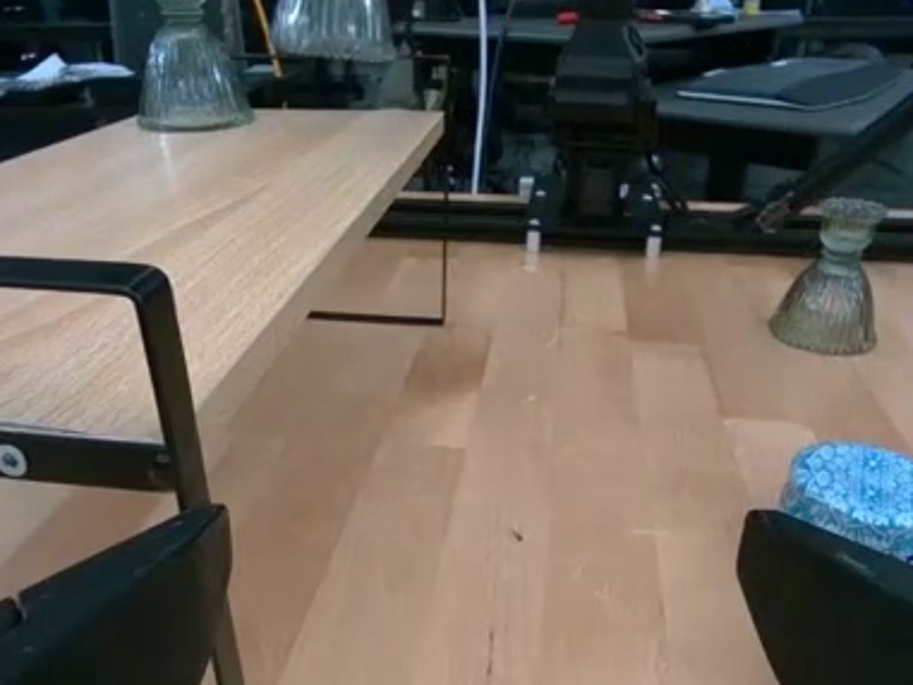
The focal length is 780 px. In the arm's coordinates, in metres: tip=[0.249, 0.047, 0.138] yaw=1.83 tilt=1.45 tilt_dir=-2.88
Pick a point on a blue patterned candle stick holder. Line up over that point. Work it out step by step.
Blue patterned candle stick holder: pixel (863, 492)
Spot straight below the gripper: below the picture
Error right in the picture: about 0.181 m
Error up in the picture: about 0.185 m
Picture right, in the arm's axes = (cos(yaw), sin(yaw)) = (cos(1.83), sin(1.83)) = (-0.256, 0.967)
Picture up, in the arm's axes = (-sin(yaw), cos(yaw)) = (-0.967, -0.256)
Move = error right * picture right + error up * picture up = 0.181 * (-0.256, 0.967) + 0.185 * (-0.967, -0.256) = (-0.225, 0.128) m
Target = tip + move = (0.249, 0.047) + (-0.225, 0.128) = (0.024, 0.175) m
Length of the move = sqrt((-0.225)^2 + 0.128^2) = 0.259 m
Lined up before moving (within 0.02 m)? 0.259 >= 0.02, so no
